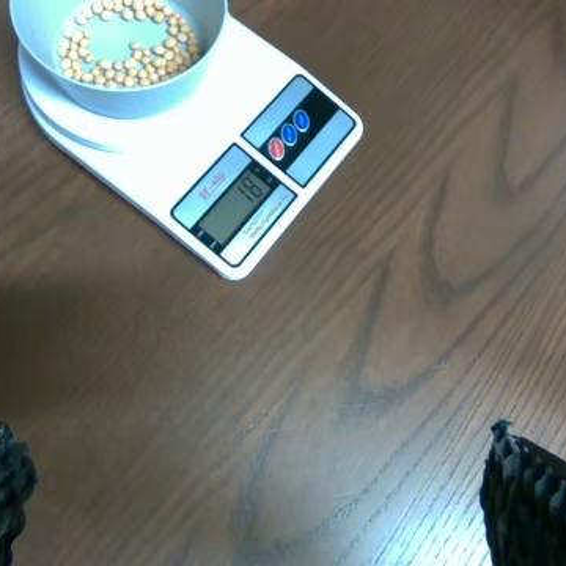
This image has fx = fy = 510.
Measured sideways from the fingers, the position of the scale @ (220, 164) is three centimetres left.
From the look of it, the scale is thirty-three centimetres from the camera.
